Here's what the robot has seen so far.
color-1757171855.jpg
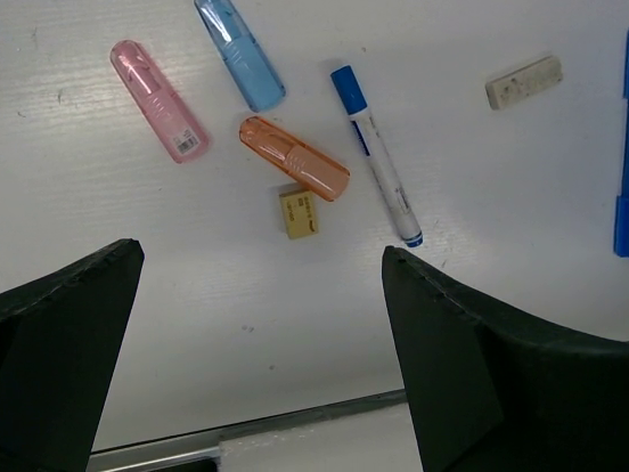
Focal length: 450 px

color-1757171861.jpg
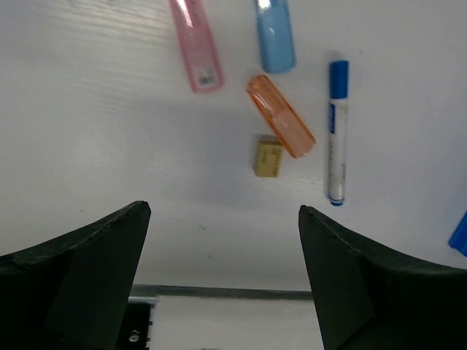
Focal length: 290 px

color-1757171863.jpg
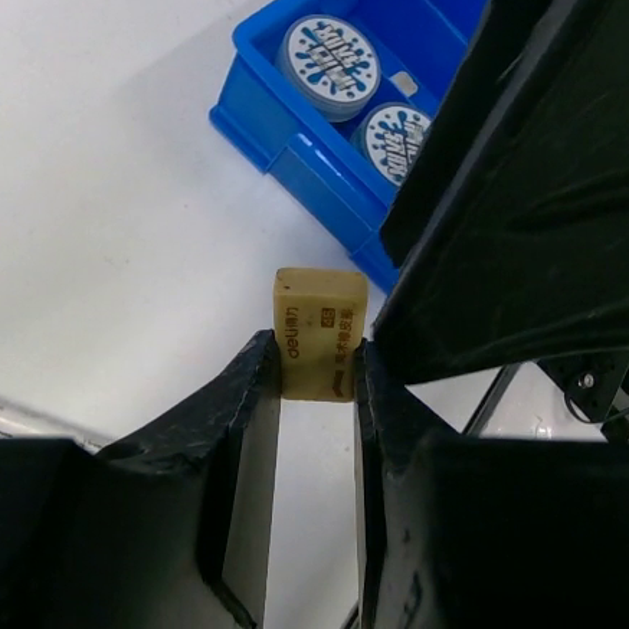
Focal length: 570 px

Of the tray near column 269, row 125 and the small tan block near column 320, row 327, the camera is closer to the small tan block.
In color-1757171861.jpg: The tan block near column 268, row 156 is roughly 2 centimetres across.
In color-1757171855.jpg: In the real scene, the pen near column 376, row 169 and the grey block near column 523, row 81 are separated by 13 centimetres, point to point.
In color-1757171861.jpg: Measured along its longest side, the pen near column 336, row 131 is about 14 centimetres.
